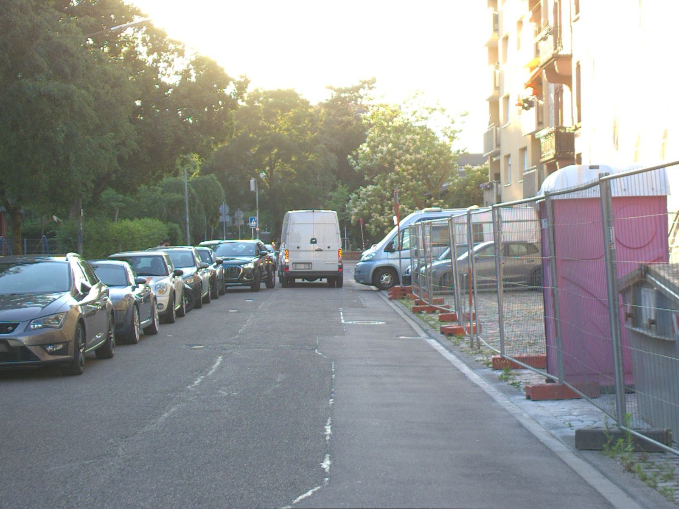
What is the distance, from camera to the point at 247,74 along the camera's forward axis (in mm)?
54754

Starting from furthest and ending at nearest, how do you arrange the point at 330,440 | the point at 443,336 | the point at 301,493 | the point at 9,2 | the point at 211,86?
the point at 211,86 > the point at 9,2 > the point at 443,336 > the point at 330,440 > the point at 301,493

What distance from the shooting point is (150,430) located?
11769mm

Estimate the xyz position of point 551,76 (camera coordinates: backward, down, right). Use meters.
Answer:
(-59.22, -7.21, 8.67)

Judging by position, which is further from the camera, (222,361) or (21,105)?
(21,105)

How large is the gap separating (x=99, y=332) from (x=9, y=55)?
11.6 metres

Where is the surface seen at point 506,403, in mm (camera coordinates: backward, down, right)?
(-14268, 1455, 1635)

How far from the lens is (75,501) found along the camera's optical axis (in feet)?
28.0

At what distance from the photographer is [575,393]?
13.9m

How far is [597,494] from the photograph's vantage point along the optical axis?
29.6 ft

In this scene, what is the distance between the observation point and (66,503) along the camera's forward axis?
336 inches

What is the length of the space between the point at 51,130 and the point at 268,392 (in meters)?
14.9

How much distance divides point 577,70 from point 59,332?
34422 mm

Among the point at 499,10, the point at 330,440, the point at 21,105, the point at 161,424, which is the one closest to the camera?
the point at 330,440

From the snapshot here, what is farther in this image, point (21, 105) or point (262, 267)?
point (262, 267)

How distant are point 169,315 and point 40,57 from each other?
6.49 meters

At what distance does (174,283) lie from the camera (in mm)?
28215

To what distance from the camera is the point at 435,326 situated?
27.0 meters

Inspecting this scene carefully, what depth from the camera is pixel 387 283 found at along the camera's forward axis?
46255 millimetres

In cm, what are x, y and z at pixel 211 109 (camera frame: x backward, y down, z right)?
(-5386, -532, -472)

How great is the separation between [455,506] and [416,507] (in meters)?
0.24

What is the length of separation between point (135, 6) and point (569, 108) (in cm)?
1659
